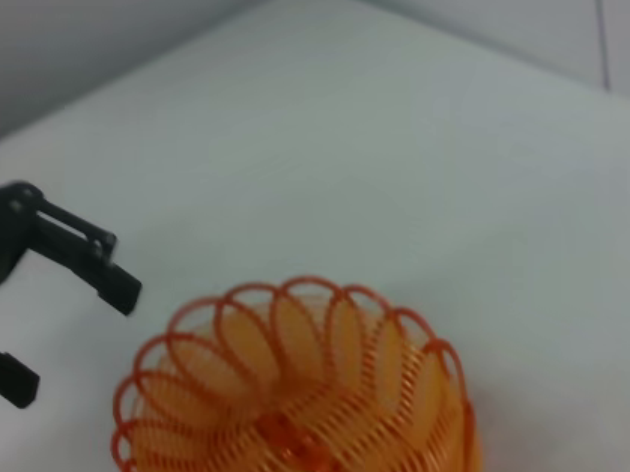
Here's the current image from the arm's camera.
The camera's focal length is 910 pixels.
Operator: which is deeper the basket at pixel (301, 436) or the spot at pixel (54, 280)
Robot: It would be the spot at pixel (54, 280).
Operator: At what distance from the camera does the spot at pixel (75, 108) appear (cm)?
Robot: 77.9 cm.
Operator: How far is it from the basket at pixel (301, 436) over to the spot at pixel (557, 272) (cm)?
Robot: 15.3 cm
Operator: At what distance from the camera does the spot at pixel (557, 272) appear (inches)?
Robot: About 17.8 in from the camera.
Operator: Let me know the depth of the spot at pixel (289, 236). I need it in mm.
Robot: That's 546 mm.
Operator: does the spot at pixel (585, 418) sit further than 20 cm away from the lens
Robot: Yes.
